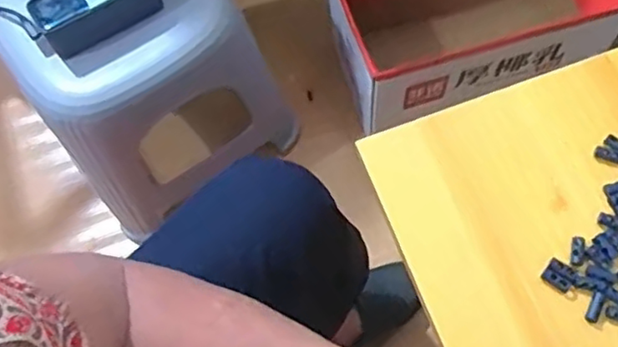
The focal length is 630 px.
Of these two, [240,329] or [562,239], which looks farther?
[562,239]

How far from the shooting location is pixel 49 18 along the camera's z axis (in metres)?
0.670

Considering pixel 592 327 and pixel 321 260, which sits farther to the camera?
pixel 321 260

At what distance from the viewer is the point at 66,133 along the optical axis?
0.713 m

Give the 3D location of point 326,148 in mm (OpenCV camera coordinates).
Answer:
(28, -38, 964)

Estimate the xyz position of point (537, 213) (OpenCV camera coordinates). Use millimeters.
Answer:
(149, 26, 402)

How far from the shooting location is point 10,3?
709 millimetres

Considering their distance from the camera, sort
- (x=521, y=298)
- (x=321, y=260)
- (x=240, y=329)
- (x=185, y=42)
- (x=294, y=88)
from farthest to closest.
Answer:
(x=294, y=88) > (x=185, y=42) > (x=321, y=260) > (x=521, y=298) > (x=240, y=329)

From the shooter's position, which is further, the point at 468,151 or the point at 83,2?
the point at 83,2

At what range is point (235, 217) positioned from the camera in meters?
0.469

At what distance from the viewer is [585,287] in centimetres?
37.7

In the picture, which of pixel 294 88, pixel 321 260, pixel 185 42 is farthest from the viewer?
pixel 294 88

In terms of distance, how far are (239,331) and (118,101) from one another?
434 millimetres

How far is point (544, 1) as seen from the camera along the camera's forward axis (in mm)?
977

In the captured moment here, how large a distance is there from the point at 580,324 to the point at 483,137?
0.440 feet

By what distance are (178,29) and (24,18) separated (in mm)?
159

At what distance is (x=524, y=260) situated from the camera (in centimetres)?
39.3

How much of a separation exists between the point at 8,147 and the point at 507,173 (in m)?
0.847

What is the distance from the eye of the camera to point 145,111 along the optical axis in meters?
0.724

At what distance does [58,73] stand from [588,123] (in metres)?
0.543

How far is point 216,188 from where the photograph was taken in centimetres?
47.3

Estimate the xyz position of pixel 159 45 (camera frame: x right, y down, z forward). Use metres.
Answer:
(-0.164, -0.142, 0.712)

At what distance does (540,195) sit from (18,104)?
2.785ft
